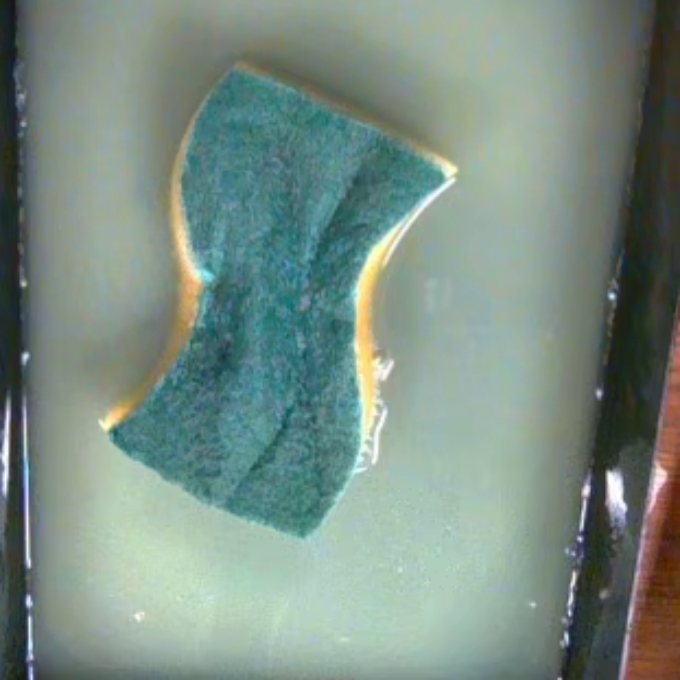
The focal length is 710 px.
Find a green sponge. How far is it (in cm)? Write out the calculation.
Position in the image: (278, 298)
Edge pixels: (213, 506), (335, 107)
Size in pixels = √((335 − 213)² + (506 − 107)²) = 417 px
True size ≈ 11.6 cm
Depth = focal length × true size / size in pixels = 710 × 11.6 / 417 = 19.8 cm
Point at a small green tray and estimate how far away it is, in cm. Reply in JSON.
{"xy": [650, 221], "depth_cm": 20.2}
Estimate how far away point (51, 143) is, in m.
0.206
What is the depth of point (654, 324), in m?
0.196
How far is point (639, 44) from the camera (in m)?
0.205
